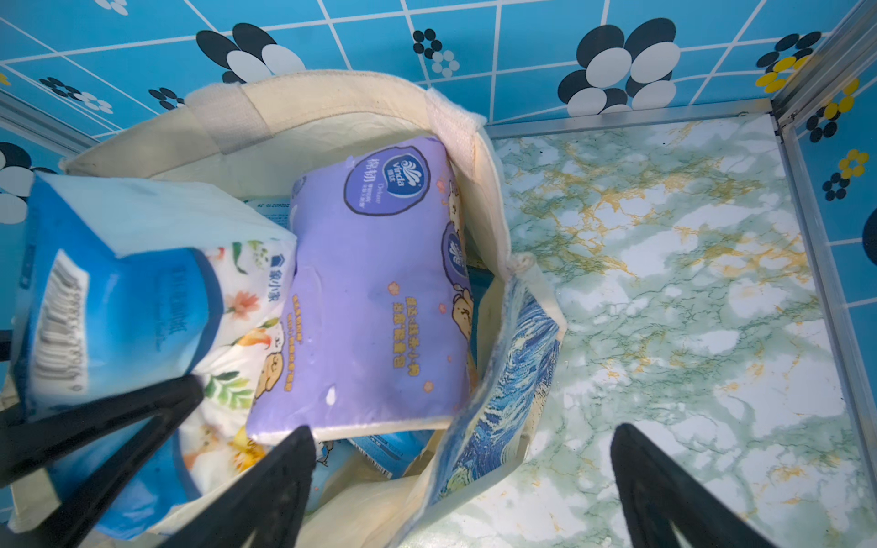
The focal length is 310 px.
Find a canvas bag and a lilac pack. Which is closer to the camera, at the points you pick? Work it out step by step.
Canvas bag: at (248, 135), depth ~ 20.5 cm
Lilac pack: at (367, 371), depth ~ 12.0 cm
Depths: 12.0 < 20.5
Answer: lilac pack
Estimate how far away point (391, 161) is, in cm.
16.0
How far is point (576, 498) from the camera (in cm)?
33.4
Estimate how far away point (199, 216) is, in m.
0.135
